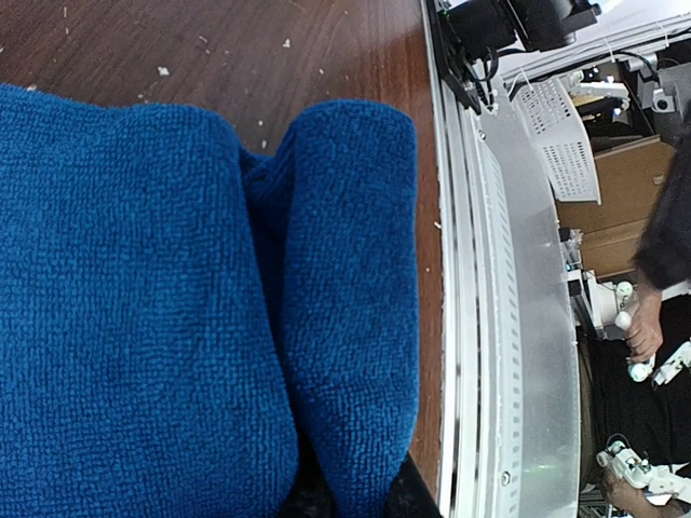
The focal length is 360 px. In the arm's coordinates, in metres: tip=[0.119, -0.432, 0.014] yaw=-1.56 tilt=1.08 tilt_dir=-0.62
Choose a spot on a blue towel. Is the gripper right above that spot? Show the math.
Blue towel: at (209, 297)
Going straight down, the gripper lands at: (328, 453)
Error right in the picture ≈ -0.052 m
Error up in the picture ≈ 0.035 m
Picture right, in the arm's axes = (cos(yaw), sin(yaw)) = (cos(-1.56), sin(-1.56)) = (0.011, -1.000)
Picture up, in the arm's axes = (-sin(yaw), cos(yaw)) = (1.000, 0.011)
Move = error right * picture right + error up * picture up = -0.052 * (0.011, -1.000) + 0.035 * (1.000, 0.011) = (0.034, 0.052) m
Target = tip + move = (0.119, -0.432) + (0.034, 0.052) = (0.153, -0.380) m
Distance to move = sqrt(0.034^2 + 0.052^2) = 0.062 m
Lined up (within 0.02 m)? 0.062 >= 0.02, so no
